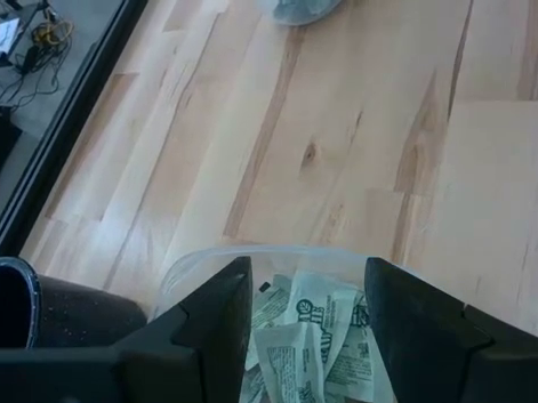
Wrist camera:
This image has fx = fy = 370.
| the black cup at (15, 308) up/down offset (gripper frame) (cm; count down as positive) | 8.2 |
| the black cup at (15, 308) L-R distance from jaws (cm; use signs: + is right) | -17.5 |
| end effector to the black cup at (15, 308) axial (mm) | 98 |
